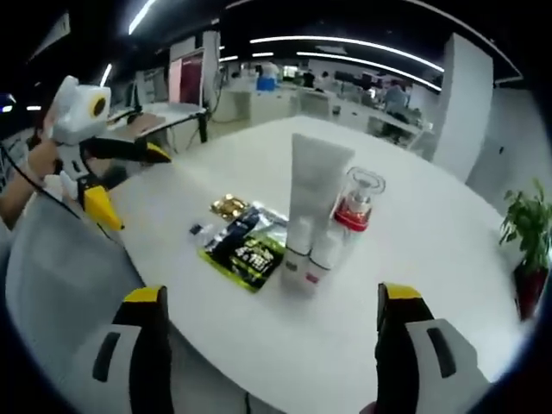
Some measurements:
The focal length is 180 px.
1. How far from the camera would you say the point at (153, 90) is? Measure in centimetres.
335.4
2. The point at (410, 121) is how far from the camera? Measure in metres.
2.128
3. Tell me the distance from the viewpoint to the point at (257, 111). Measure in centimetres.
273.0
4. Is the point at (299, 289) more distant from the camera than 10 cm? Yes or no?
Yes.
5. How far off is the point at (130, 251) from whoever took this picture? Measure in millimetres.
256
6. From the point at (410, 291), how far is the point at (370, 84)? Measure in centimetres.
526.2
